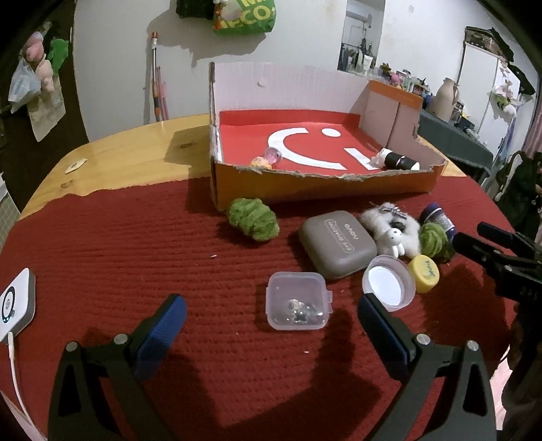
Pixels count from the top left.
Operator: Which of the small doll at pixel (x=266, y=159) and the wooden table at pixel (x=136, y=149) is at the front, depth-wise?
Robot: small doll
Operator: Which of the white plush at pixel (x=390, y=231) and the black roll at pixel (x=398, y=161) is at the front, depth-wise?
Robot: white plush
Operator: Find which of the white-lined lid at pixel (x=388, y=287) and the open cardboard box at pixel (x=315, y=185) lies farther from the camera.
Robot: open cardboard box
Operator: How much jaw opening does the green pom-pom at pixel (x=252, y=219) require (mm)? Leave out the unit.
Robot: 25
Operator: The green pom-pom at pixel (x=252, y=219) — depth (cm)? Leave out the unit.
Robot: 13.4
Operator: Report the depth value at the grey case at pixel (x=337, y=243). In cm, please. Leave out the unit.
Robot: 13.2
